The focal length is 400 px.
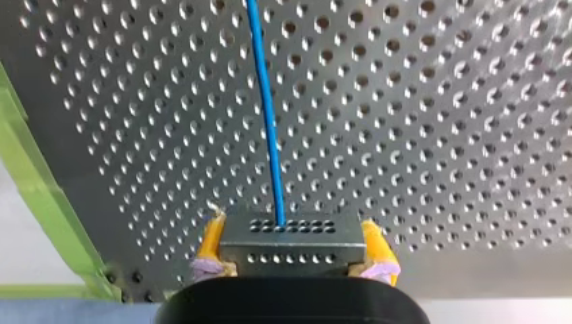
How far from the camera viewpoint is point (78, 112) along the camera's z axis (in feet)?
0.986

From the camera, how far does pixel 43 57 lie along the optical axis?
0.279 m

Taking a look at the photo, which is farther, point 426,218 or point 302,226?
point 426,218

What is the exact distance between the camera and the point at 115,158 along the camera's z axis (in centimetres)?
32.1

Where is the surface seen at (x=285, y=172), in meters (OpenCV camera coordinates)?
(-0.002, -0.001, 0.309)

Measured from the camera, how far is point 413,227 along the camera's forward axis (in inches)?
12.85

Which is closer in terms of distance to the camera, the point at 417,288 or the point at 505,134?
the point at 505,134

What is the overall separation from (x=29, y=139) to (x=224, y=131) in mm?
160

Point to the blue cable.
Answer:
(267, 128)

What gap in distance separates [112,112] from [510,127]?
0.276 m

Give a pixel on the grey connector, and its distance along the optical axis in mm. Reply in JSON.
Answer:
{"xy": [290, 234], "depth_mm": 119}

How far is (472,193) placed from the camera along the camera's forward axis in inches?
11.75

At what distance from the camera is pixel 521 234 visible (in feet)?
1.032

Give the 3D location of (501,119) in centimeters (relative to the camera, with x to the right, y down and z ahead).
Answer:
(13.8, -3.5, 26.3)

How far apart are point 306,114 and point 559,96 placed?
157mm

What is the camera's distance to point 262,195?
1.063 ft

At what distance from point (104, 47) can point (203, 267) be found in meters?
0.212

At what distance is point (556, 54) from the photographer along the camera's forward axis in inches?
9.32

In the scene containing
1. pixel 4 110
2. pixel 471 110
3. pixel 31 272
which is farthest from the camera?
pixel 31 272
